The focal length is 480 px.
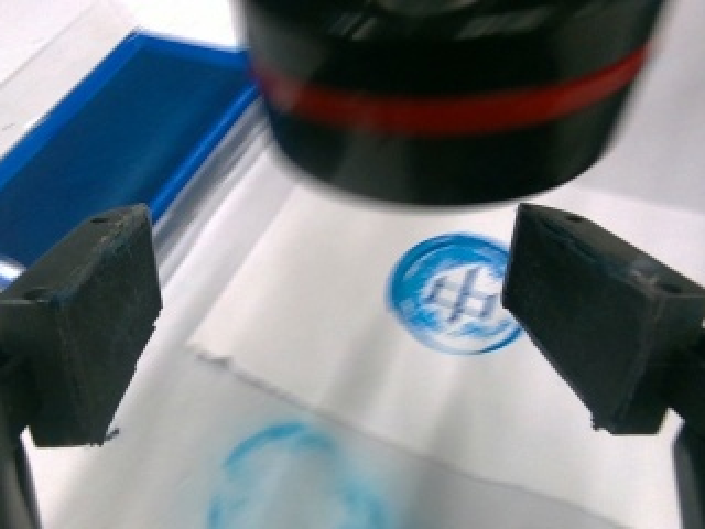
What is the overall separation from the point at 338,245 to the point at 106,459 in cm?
9.8

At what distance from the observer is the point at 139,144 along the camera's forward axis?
0.184m

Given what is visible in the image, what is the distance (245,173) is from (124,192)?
0.047 m

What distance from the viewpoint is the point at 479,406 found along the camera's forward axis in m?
0.135

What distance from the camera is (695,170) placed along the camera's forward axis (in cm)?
17.2

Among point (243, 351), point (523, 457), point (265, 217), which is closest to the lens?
point (523, 457)

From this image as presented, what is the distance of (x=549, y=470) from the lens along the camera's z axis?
0.126 m

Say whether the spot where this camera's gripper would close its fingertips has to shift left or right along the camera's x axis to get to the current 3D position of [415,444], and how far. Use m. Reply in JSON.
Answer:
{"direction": "right", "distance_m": 0.022}

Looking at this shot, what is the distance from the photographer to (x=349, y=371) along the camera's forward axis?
143mm

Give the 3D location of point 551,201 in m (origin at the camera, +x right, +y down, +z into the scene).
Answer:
(0.068, -0.022, 0.171)

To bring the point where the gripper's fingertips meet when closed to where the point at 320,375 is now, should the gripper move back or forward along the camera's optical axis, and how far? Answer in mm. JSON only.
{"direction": "forward", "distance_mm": 35}

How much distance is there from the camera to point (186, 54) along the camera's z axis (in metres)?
0.210

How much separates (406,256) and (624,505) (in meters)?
0.088

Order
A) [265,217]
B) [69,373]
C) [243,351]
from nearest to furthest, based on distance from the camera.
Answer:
[69,373]
[243,351]
[265,217]

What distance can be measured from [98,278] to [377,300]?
95 mm

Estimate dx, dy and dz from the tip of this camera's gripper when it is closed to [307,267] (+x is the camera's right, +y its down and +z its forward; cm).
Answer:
(-1.0, 0.6, 5.6)

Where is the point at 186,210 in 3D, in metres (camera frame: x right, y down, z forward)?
(-0.062, -0.020, 0.174)

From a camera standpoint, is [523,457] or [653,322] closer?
[653,322]

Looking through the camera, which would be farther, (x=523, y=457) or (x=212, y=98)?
(x=212, y=98)

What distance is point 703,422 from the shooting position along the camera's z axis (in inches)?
2.62

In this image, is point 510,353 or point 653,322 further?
point 510,353

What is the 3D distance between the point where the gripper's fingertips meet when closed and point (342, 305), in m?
0.050

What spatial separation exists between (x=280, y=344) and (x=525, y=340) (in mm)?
73

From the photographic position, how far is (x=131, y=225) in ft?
0.292

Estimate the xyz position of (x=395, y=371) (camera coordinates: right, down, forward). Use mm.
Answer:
(12, 31, 142)

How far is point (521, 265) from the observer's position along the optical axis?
99 millimetres

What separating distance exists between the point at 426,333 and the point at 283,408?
0.158 ft
